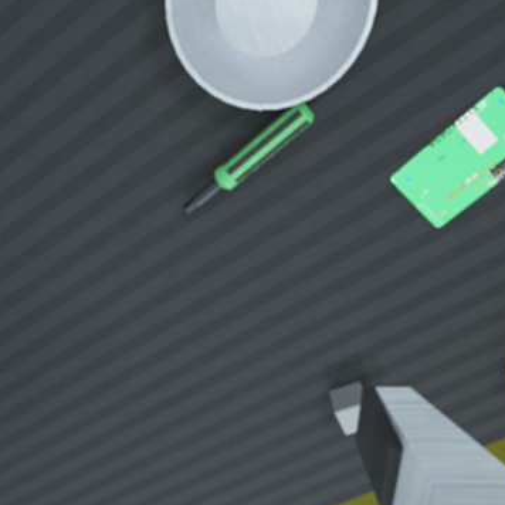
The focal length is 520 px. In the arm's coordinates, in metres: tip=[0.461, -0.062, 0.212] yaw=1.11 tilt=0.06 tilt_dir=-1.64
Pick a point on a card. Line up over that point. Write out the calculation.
Card: pixel (468, 158)
Going straight down, the gripper lands at: (204, 119)
Offset right in the picture: about 0.180 m
Offset up in the picture: about -0.027 m
Picture right, in the arm's axes = (cos(yaw), sin(yaw)) = (cos(1.11), sin(1.11)) = (0.445, 0.896)
Picture up, in the arm's axes = (-sin(yaw), cos(yaw)) = (-0.896, 0.445)
Move = offset right * picture right + offset up * picture up = 0.180 * (0.445, 0.896) + (-0.027) * (-0.896, 0.445) = (0.104, 0.149) m
Goal = tip + move = (0.461, -0.062) + (0.104, 0.149) = (0.565, 0.087) m
Length of the move = sqrt(0.104^2 + 0.149^2) = 0.182 m
Lined up before moving (within 0.02 m)? 0.182 >= 0.02, so no
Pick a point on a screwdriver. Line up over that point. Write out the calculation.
Screwdriver: pixel (254, 152)
Going straight down, the gripper lands at: (204, 119)
Offset right in the picture: about 0.034 m
Offset up in the picture: about -0.019 m
Picture right, in the arm's axes = (cos(yaw), sin(yaw)) = (cos(1.11), sin(1.11)) = (0.445, 0.896)
Picture up, in the arm's axes = (-sin(yaw), cos(yaw)) = (-0.896, 0.445)
Move = offset right * picture right + offset up * picture up = 0.034 * (0.445, 0.896) + (-0.019) * (-0.896, 0.445) = (0.032, 0.022) m
Goal = tip + move = (0.461, -0.062) + (0.032, 0.022) = (0.493, -0.040) m
Length of the move = sqrt(0.032^2 + 0.022^2) = 0.039 m
Lined up before moving (within 0.02 m)? 0.039 >= 0.02, so no
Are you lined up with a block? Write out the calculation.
Block: pixel (346, 406)
Going straight down, the gripper lands at: (204, 119)
Offset right in the picture: about 0.116 m
Offset up in the picture: about -0.226 m
Picture right, in the arm's axes = (cos(yaw), sin(yaw)) = (cos(1.11), sin(1.11)) = (0.445, 0.896)
Picture up, in the arm's axes = (-sin(yaw), cos(yaw)) = (-0.896, 0.445)
Move = offset right * picture right + offset up * picture up = 0.116 * (0.445, 0.896) + (-0.226) * (-0.896, 0.445) = (0.254, 0.003) m
Goal = tip + move = (0.461, -0.062) + (0.254, 0.003) = (0.715, -0.059) m
Length of the move = sqrt(0.254^2 + 0.003^2) = 0.254 m
Lined up (within 0.02 m)? 0.254 >= 0.02, so no
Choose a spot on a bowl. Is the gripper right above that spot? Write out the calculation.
Bowl: pixel (271, 0)
Going straight down, the gripper lands at: (204, 119)
Offset right in the picture: about 0.042 m
Offset up in the picture: about 0.073 m
Picture right, in the arm's axes = (cos(yaw), sin(yaw)) = (cos(1.11), sin(1.11)) = (0.445, 0.896)
Picture up, in the arm's axes = (-sin(yaw), cos(yaw)) = (-0.896, 0.445)
Move = offset right * picture right + offset up * picture up = 0.042 * (0.445, 0.896) + 0.073 * (-0.896, 0.445) = (-0.047, 0.070) m
Goal = tip + move = (0.461, -0.062) + (-0.047, 0.070) = (0.414, 0.008) m
Length of the move = sqrt((-0.047)^2 + 0.070^2) = 0.084 m
Lined up (within 0.02 m)? 0.084 >= 0.02, so no
